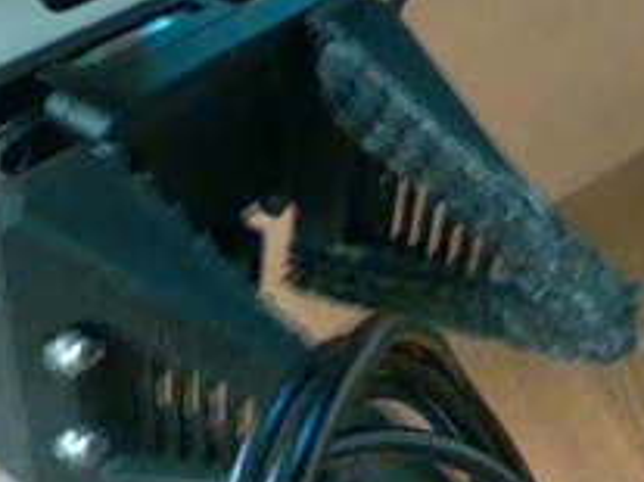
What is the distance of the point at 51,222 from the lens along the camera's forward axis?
0.459 ft

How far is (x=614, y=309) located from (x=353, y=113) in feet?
0.188

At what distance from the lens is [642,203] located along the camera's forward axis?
0.864 metres

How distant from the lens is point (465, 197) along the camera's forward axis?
0.180m

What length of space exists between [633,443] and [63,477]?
1.786ft

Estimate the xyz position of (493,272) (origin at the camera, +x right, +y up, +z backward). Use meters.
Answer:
(0.031, -0.005, -0.189)

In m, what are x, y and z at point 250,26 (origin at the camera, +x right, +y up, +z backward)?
(-0.013, 0.040, -0.184)

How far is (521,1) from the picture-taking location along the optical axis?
87.1cm

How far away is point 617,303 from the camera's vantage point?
17.4 cm

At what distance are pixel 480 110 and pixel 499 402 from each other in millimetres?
277

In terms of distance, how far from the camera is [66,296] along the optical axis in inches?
5.60

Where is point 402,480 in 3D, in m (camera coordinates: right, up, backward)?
(0.010, -0.032, -0.138)

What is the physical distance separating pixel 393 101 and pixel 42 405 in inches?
3.18

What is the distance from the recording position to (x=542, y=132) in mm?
919

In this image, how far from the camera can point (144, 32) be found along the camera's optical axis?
18.1 centimetres

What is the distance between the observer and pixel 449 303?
7.77 inches
